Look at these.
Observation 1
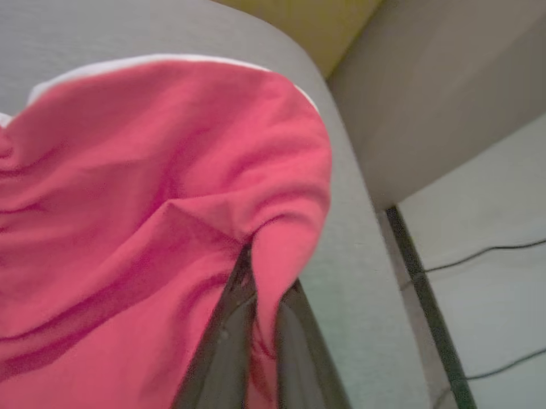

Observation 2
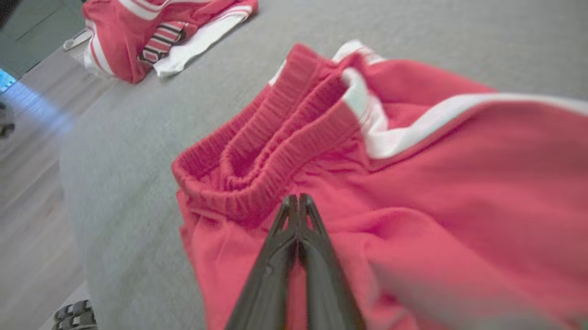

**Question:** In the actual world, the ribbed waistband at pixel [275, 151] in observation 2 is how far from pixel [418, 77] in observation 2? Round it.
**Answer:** 8 cm.

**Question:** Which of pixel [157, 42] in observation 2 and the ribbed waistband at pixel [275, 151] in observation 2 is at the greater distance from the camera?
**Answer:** Pixel [157, 42] in observation 2.

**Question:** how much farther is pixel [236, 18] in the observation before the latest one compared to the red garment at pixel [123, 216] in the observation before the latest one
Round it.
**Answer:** 19 cm.

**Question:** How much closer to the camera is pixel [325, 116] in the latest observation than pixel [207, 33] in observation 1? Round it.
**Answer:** 18 cm.

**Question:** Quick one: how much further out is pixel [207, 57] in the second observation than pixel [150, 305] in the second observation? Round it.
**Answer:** 11 cm.

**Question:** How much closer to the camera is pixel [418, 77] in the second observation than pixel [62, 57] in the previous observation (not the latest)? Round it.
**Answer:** 8 cm.

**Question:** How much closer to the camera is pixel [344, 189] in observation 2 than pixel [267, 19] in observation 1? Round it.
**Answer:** 29 cm.

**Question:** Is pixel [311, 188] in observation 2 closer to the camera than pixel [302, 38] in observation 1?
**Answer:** Yes.

